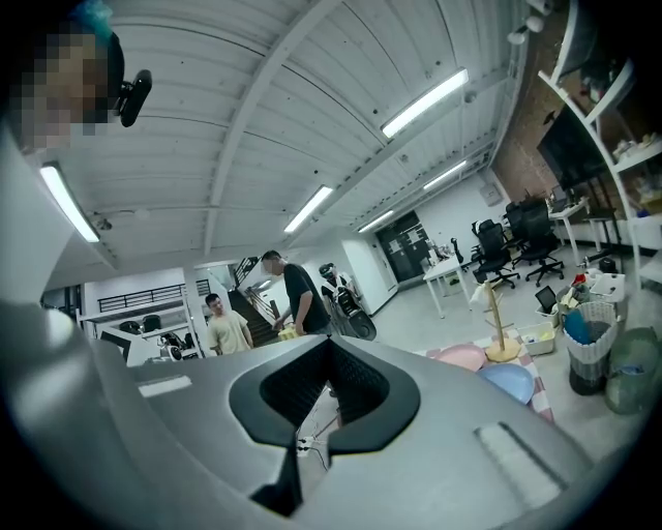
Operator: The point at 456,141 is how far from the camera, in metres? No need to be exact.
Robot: Depth: 2.30 m.
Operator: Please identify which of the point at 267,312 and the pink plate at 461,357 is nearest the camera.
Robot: The pink plate at 461,357 is nearer.
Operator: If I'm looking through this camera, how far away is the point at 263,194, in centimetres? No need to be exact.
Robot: 219 cm from the camera.
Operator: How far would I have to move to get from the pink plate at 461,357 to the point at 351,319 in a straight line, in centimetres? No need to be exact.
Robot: Approximately 162 cm.
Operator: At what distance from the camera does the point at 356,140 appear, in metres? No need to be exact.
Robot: It's about 1.85 m away.
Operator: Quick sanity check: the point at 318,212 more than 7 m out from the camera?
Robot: No.
